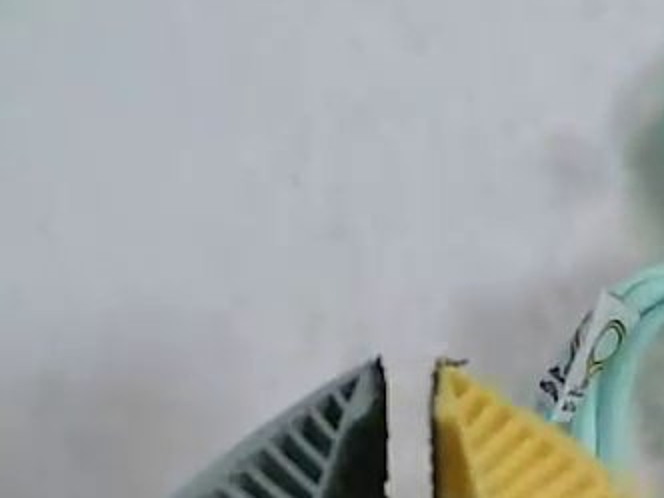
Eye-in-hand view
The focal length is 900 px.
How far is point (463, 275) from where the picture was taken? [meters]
~0.21 m.
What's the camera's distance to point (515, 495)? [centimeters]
~11 cm.
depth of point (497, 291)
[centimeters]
~21 cm.
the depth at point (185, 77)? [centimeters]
~24 cm.
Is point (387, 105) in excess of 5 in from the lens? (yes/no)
Yes.
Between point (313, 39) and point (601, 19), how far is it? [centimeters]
~8 cm.
